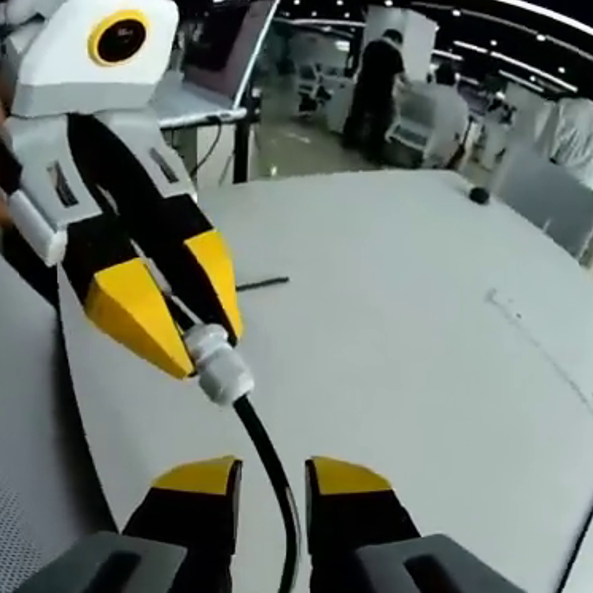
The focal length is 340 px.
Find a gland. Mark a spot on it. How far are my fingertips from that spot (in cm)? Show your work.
Where the fingertips would meet: pixel (271, 449), depth ≈ 12.5 cm
Gland: pixel (218, 372), depth ≈ 11.9 cm
Ahead = object depth − fingertip depth = 11.9 − 12.5 = -0.6 cm
Right of the fingertips ≈ -2.0 cm
Down from the fingertips ≈ -3.4 cm
Total distance = √(ahead² + right² + down²) = √((-0.6)² + (-2.0)² + (-3.4)²) = 4.0 cm
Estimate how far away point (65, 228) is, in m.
0.11
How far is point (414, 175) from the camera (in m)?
0.85
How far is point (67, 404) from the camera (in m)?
0.27
